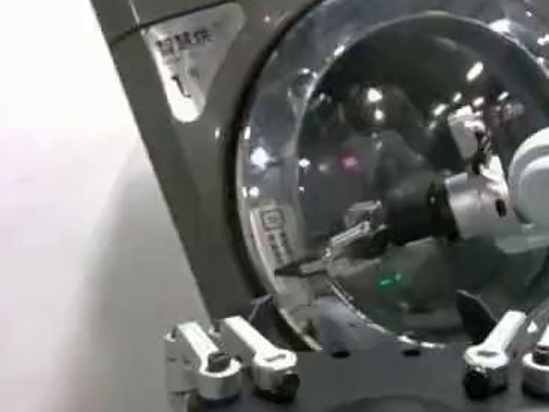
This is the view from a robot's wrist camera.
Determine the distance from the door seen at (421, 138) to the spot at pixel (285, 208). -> 22.2cm
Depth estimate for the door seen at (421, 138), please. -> 66.8cm
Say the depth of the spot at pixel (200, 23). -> 61.0cm
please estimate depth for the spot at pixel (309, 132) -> 63.7cm
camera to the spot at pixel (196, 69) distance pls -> 60.9cm
